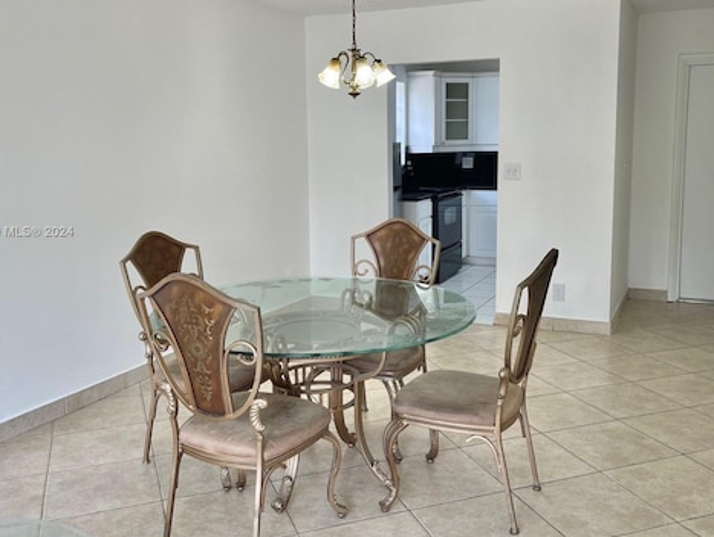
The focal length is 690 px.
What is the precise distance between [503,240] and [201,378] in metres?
3.18

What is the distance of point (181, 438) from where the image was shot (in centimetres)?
230

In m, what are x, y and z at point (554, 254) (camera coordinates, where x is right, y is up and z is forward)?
(0.69, 0.05, 2.42)

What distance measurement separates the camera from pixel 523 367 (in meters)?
2.48

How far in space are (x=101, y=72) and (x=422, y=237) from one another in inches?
72.4

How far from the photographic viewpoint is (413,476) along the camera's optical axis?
2824 millimetres

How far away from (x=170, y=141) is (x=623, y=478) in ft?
9.55

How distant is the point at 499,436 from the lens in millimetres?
2392

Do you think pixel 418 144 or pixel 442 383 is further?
pixel 418 144

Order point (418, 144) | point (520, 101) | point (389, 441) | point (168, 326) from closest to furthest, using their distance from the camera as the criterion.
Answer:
point (168, 326) < point (389, 441) < point (520, 101) < point (418, 144)

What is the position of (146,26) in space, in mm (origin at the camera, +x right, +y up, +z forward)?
(-1155, 1324, 3756)

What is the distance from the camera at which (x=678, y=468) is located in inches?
111

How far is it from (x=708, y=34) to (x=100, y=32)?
4.33 meters

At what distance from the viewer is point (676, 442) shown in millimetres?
3063

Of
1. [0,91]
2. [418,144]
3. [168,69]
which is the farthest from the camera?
[418,144]

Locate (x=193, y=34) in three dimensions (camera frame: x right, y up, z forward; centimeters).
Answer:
(-98, 140, 410)

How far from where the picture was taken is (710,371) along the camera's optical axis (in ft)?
13.1

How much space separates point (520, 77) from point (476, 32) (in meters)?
0.44

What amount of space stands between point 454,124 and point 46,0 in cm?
507

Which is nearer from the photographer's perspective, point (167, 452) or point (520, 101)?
point (167, 452)

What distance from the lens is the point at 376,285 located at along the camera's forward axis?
11.1ft

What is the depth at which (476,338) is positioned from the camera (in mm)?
4707

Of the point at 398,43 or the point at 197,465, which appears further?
the point at 398,43
